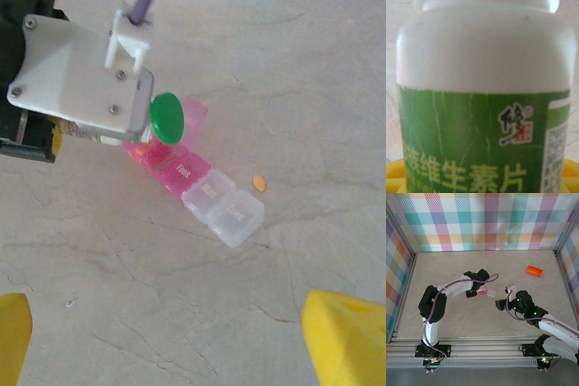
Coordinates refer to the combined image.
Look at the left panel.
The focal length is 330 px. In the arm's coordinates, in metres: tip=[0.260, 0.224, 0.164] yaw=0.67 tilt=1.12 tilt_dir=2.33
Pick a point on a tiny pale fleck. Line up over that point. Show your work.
Tiny pale fleck: pixel (72, 301)
Going straight down, the gripper lands at: (210, 379)
Offset right in the picture ≈ -0.104 m
Offset up in the picture ≈ 0.057 m
Picture right, in the arm's axes = (cos(yaw), sin(yaw)) = (cos(0.67), sin(0.67)) = (0.784, 0.621)
Picture up, in the arm's axes = (-sin(yaw), cos(yaw)) = (-0.621, 0.784)
Move = offset right × picture right + offset up × picture up = -0.104 × (0.784, 0.621) + 0.057 × (-0.621, 0.784) = (-0.117, -0.020) m
New position = tip + move = (0.260, 0.224) + (-0.117, -0.020) = (0.143, 0.204) m
Length of the move = √((-0.117)² + (-0.020)²) = 0.119 m
Lined up already (within 0.02 m)? 0.119 ≥ 0.02, so no
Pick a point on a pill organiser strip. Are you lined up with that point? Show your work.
Pill organiser strip: pixel (218, 202)
Going straight down, the gripper lands at: (210, 379)
Offset right in the picture ≈ 0.020 m
Offset up in the picture ≈ 0.116 m
Picture right, in the arm's axes = (cos(yaw), sin(yaw)) = (cos(0.67), sin(0.67)) = (0.784, 0.621)
Picture up, in the arm's axes = (-sin(yaw), cos(yaw)) = (-0.621, 0.784)
Move = offset right × picture right + offset up × picture up = 0.020 × (0.784, 0.621) + 0.116 × (-0.621, 0.784) = (-0.056, 0.103) m
New position = tip + move = (0.260, 0.224) + (-0.056, 0.103) = (0.204, 0.327) m
Length of the move = √((-0.056)² + 0.103²) = 0.117 m
Lined up (within 0.02 m)? 0.117 ≥ 0.02, so no
